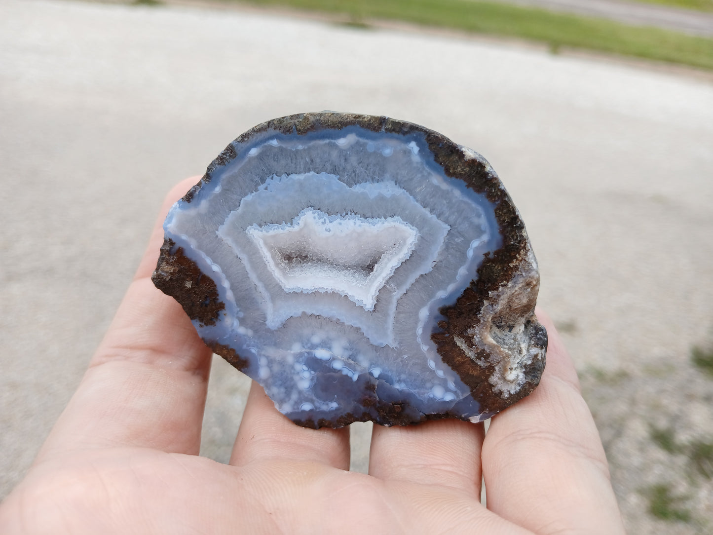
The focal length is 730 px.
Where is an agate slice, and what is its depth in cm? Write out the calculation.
Position in the image: (358, 272)
Endpoints: (178, 203), (546, 346)
Apparent span = sqrt((546 - 178)^2 + (346 - 203)^2) = 395 px
Actual span ≈ 6.8 cm
Depth = focal length * actual span / apparent span = 730 * 6.8 / 395 = 12.6 cm
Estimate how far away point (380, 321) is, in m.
0.129
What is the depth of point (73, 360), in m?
0.168
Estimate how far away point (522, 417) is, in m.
0.126
